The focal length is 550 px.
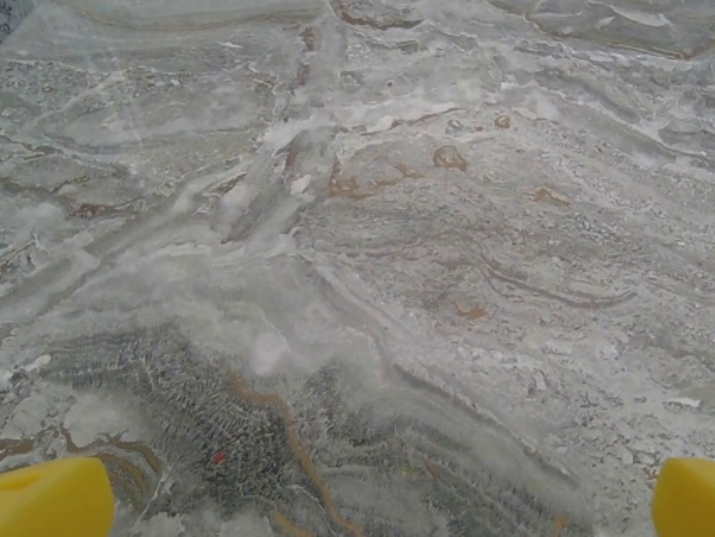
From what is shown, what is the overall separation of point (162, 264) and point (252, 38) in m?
0.15

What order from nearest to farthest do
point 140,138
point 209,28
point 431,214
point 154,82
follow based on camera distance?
point 431,214, point 140,138, point 154,82, point 209,28

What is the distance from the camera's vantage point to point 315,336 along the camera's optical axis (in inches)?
6.88

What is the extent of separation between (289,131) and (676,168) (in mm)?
160

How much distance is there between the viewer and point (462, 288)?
18.4 centimetres

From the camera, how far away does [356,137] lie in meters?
0.23

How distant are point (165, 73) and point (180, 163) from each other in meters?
0.07

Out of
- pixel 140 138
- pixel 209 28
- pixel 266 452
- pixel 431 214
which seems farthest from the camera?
pixel 209 28

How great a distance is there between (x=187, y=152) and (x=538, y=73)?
0.543 ft

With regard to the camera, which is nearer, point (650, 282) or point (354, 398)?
point (354, 398)

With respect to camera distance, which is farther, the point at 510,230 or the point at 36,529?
the point at 510,230

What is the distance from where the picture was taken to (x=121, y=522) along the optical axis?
0.14m

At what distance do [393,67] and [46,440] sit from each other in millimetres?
212

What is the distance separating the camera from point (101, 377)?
16.9 centimetres

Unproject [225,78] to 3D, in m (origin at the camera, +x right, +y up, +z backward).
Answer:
(-0.064, 0.091, -0.267)

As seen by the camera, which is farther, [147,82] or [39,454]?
[147,82]

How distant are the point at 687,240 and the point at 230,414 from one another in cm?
16.7

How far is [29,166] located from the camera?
0.766 ft

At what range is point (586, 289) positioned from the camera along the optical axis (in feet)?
0.59

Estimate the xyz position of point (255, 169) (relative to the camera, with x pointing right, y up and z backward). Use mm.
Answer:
(-41, 40, -226)

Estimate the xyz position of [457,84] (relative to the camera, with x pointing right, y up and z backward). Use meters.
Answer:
(0.047, 0.086, -0.256)

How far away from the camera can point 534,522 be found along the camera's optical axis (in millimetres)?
137

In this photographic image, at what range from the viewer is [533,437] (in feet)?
0.49
